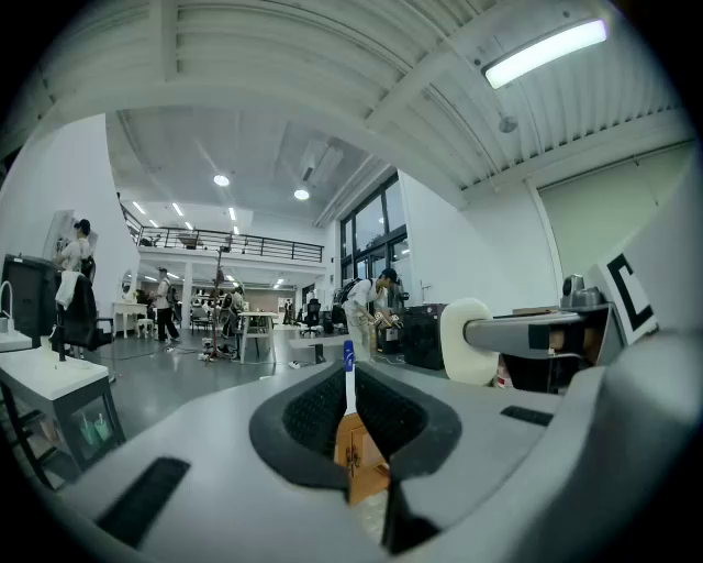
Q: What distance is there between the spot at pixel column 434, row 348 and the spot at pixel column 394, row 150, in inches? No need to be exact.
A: 93 inches
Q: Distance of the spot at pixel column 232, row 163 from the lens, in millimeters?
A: 4230 millimeters
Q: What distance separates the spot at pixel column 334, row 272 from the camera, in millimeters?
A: 6439 millimeters
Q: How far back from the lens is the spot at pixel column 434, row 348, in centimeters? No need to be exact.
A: 194 centimeters
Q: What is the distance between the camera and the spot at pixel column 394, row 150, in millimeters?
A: 1421 millimeters
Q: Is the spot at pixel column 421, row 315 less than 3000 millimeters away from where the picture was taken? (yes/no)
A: yes
